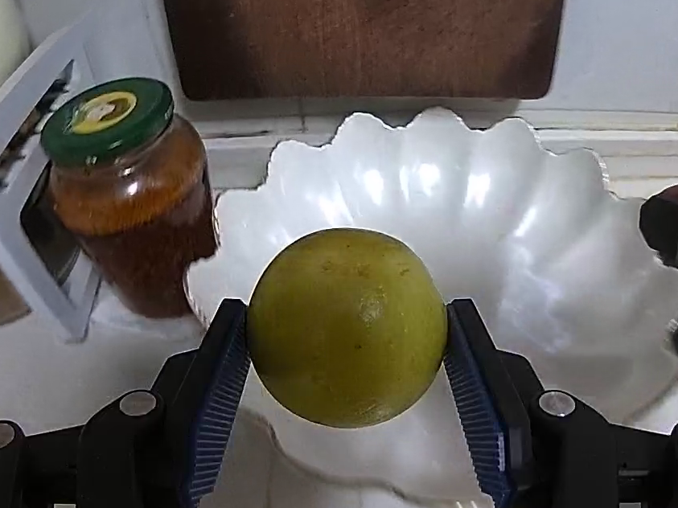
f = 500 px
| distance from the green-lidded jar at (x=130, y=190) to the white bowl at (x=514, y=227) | 26.2 cm |
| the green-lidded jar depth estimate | 25.1 cm |
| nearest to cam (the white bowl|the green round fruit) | The green round fruit |
